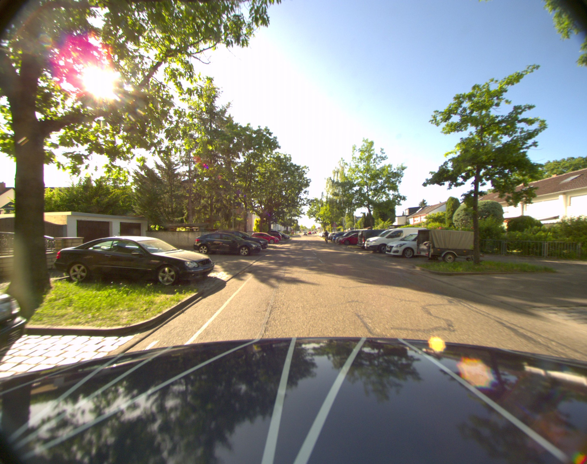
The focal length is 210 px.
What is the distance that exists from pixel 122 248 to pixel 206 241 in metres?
7.27

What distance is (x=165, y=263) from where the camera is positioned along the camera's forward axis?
5985 mm

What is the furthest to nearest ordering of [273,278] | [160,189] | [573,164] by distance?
[573,164]
[160,189]
[273,278]

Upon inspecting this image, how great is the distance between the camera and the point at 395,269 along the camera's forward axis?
9184 mm

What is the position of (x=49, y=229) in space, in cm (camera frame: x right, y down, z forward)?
(-1375, -29, 1154)

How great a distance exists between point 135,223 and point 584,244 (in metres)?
30.1

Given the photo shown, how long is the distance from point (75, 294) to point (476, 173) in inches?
533

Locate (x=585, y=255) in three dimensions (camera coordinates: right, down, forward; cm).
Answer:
(1566, 113, 1111)

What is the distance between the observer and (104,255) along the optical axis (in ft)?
20.1

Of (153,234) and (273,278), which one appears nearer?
(273,278)

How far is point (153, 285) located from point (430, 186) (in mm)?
12000

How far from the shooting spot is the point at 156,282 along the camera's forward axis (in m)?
5.93

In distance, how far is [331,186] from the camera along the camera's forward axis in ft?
103

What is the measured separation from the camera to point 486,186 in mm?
8589

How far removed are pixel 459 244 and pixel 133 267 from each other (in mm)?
13177

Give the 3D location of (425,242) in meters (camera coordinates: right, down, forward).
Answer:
(7.05, 0.46, 11.12)

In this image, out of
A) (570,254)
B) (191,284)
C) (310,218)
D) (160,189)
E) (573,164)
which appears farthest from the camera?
(310,218)

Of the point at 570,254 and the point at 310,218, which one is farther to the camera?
the point at 310,218

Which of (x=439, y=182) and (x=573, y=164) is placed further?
(x=573, y=164)

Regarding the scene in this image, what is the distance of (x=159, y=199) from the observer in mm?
17964

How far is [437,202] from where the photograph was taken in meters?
52.1

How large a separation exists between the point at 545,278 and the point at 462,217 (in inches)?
753

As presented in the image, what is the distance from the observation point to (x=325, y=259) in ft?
39.3
